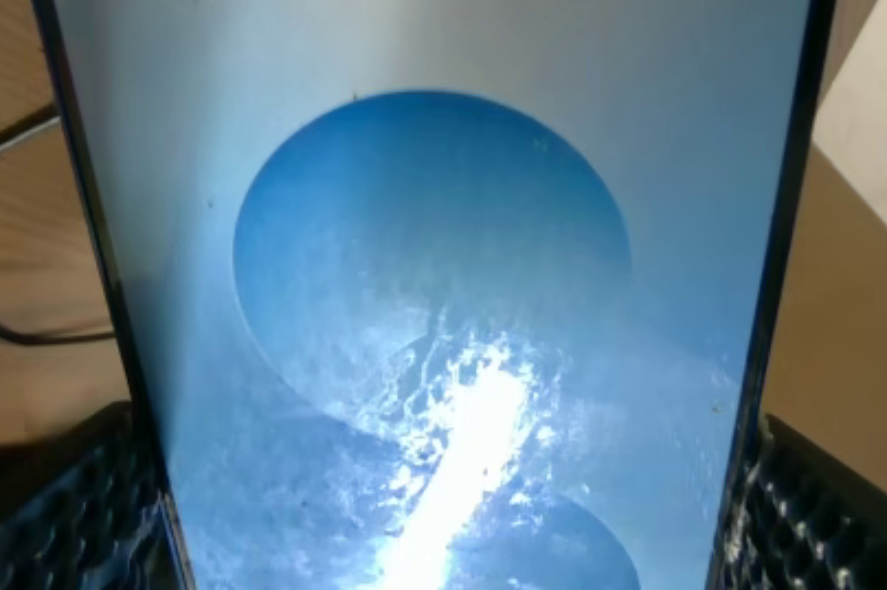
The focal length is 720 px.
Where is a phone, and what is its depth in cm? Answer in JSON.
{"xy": [433, 20], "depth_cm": 6.7}
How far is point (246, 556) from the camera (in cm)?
9.3
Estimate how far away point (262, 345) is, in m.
0.081
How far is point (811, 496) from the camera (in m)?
0.079
